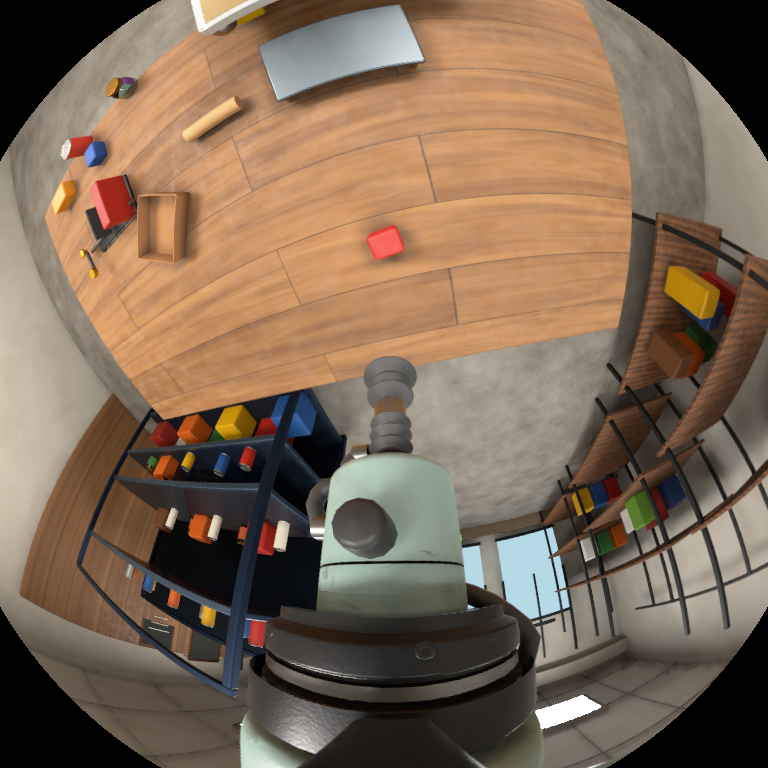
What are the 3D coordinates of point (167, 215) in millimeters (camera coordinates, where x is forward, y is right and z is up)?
(381, -495, 385)

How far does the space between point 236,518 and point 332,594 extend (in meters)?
1.905

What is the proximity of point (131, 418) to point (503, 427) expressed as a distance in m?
4.018

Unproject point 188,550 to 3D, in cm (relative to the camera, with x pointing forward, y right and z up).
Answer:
(158.4, -172.0, -146.5)

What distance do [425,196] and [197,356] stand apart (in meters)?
0.724

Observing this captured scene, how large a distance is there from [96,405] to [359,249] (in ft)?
11.254

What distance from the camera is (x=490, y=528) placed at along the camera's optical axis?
3.779 meters

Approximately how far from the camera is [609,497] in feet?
7.611

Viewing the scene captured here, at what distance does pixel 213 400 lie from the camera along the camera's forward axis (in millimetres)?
773

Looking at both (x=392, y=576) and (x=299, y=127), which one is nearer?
(x=392, y=576)

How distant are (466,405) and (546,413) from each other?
2.611 feet

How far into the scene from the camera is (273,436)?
131.0 cm

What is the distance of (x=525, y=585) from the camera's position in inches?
112.80

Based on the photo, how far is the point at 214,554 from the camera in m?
1.543

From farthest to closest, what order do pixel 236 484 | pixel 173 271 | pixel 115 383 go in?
pixel 115 383 > pixel 236 484 > pixel 173 271

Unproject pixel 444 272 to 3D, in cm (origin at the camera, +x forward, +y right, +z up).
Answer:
(51.2, 12.5, 23.1)

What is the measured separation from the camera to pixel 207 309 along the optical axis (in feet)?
1.830

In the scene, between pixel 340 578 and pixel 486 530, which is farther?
pixel 486 530

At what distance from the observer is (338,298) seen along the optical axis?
1.822ft

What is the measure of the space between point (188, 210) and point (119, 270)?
13.16 inches

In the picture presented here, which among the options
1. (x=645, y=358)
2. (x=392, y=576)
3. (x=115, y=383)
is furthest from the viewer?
(x=115, y=383)

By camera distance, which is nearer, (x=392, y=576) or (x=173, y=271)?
(x=392, y=576)

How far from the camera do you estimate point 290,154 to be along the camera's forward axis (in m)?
0.346
